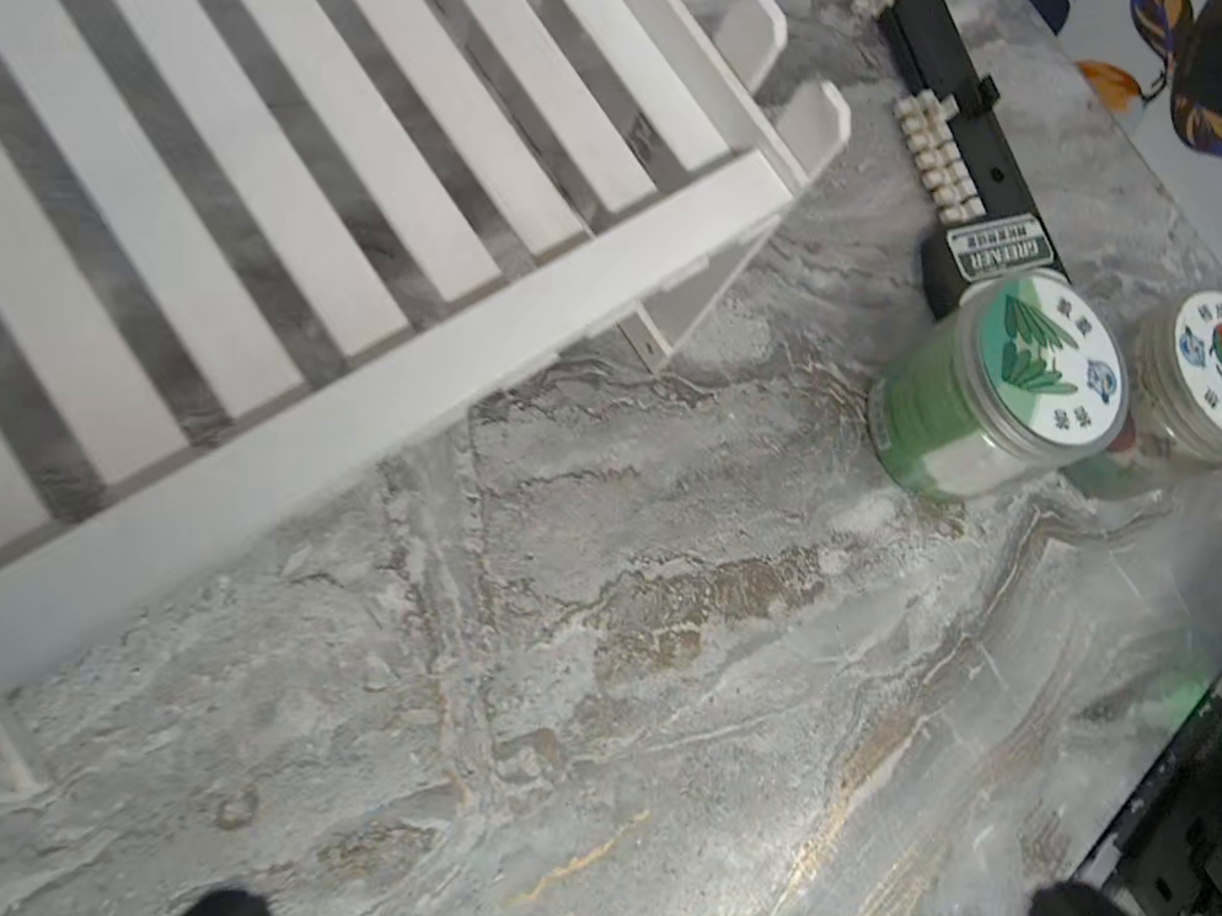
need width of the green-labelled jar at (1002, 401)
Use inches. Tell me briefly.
Around 3.0 inches, I'd say.

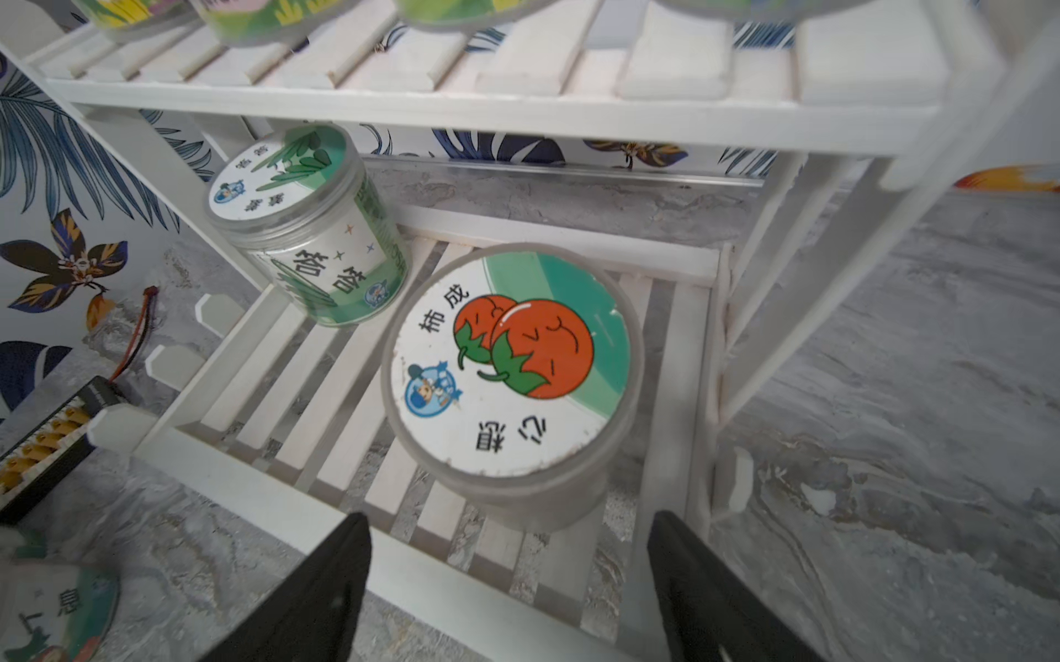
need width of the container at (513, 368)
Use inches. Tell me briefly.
Around 3.3 inches, I'd say.

